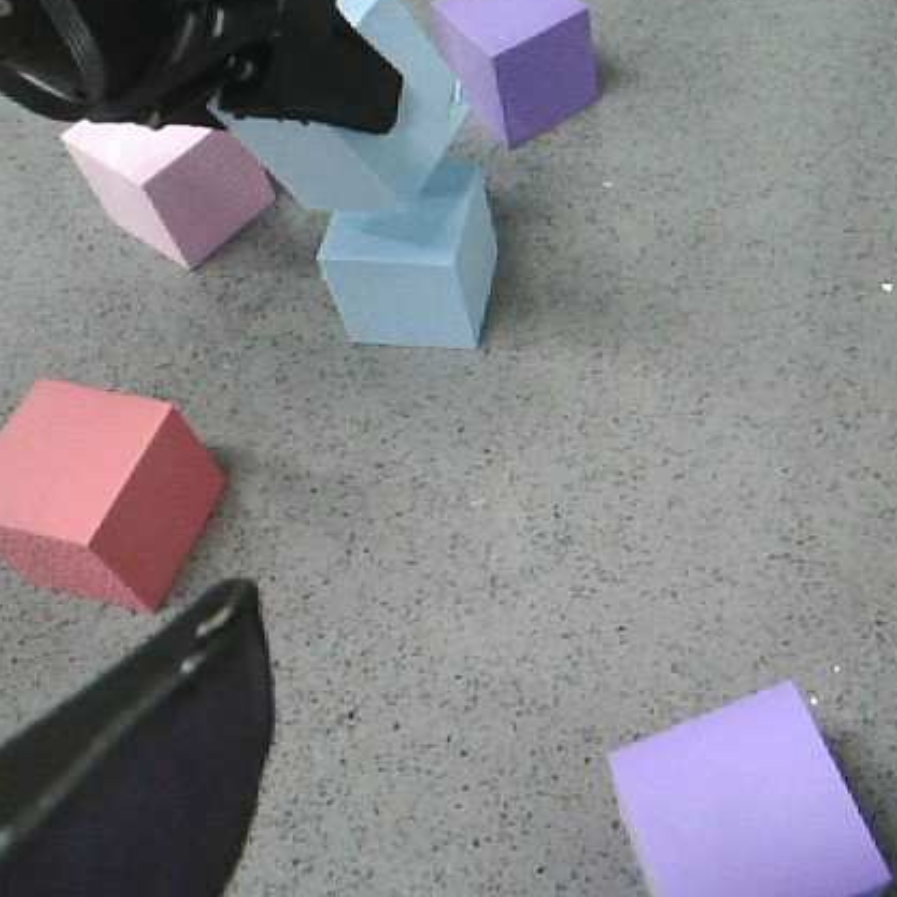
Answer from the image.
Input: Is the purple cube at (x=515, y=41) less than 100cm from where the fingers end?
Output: yes
